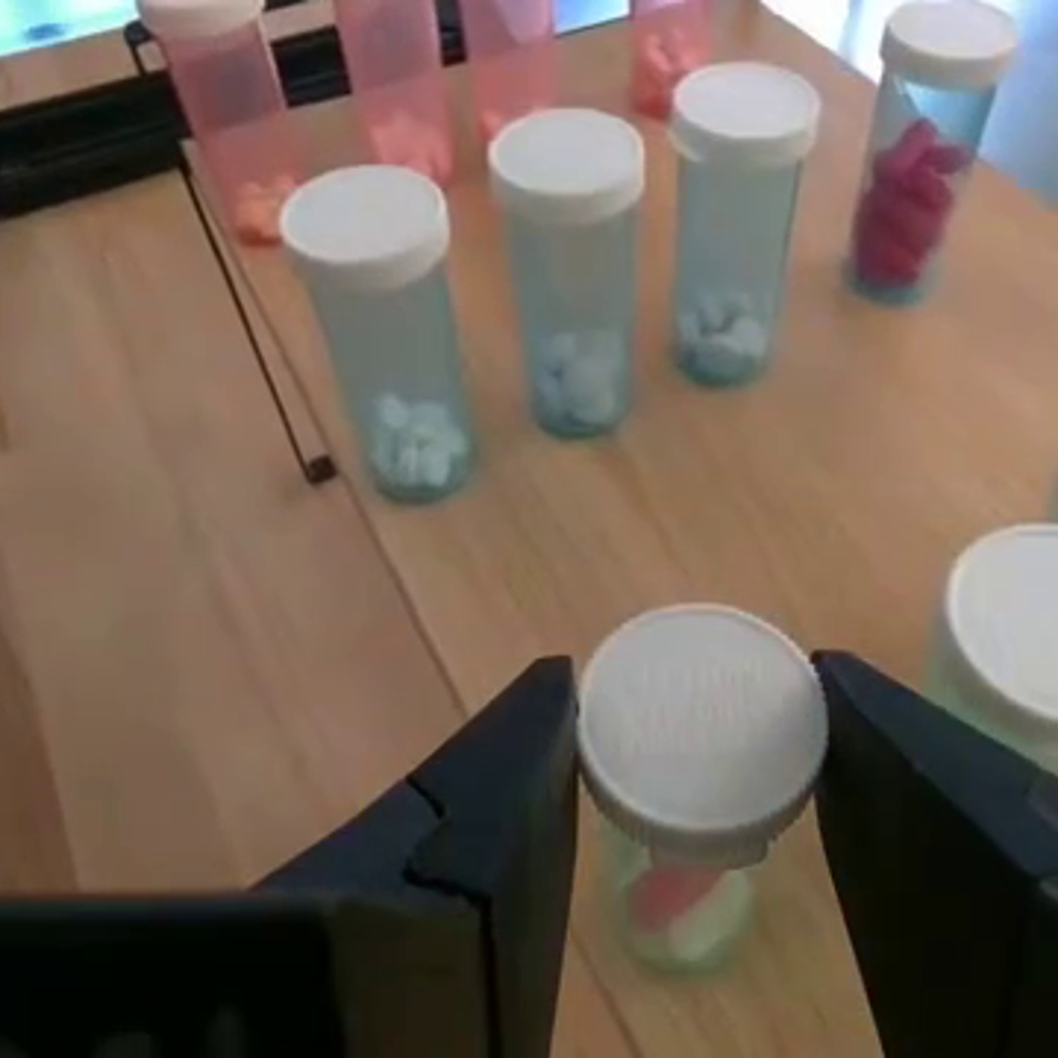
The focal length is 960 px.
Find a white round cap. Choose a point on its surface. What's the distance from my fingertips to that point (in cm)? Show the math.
Where the fingertips would meet: at (706, 691), depth ≈ 10.9 cm
White round cap: at (700, 692), depth ≈ 9.5 cm
Ahead = object depth - fingertip depth = 9.5 - 10.9 = -1.4 cm
Right of the fingertips ≈ -0.2 cm
Down from the fingertips ≈ -0.2 cm
Total distance = sqrt(ahead^2 + right^2 + down^2) = sqrt((-1.4)^2 + (-0.2)^2 + (-0.2)^2) = 1.4 cm
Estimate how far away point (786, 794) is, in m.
0.089
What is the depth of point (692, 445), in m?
0.206
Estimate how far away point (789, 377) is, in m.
0.220
